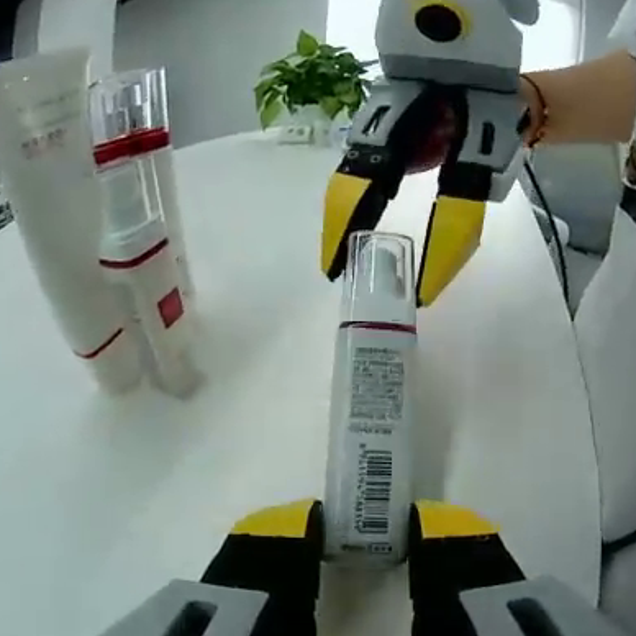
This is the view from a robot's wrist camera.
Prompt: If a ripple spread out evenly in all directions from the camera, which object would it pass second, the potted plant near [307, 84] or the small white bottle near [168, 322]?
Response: the potted plant

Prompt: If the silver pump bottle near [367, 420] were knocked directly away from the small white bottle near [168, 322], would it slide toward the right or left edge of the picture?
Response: right

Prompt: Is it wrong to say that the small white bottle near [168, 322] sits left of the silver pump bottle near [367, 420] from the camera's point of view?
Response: no

